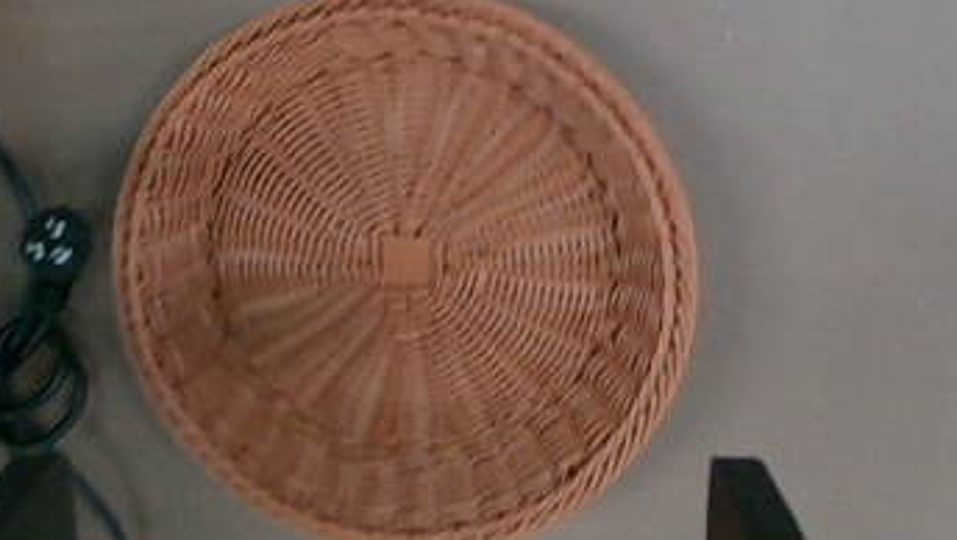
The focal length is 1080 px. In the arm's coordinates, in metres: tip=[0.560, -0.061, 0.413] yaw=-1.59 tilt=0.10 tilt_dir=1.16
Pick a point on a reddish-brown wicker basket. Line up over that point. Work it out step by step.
Reddish-brown wicker basket: pixel (407, 240)
Going straight down, the gripper lands at: (527, 127)
Error right in the picture ≈ -0.063 m
Error up in the picture ≈ -0.060 m
Picture right, in the arm's axes = (cos(yaw), sin(yaw)) = (cos(-1.59), sin(-1.59)) = (-0.019, -1.000)
Picture up, in the arm's axes = (-sin(yaw), cos(yaw)) = (1.000, -0.019)
Move = error right * picture right + error up * picture up = -0.063 * (-0.019, -1.000) + (-0.060) * (1.000, -0.019) = (-0.059, 0.064) m
Goal = tip + move = (0.560, -0.061) + (-0.059, 0.064) = (0.501, 0.003) m
Length of the move = sqrt((-0.059)^2 + 0.064^2) = 0.087 m
Already lined up (within 0.02 m)? 0.087 >= 0.02, so no
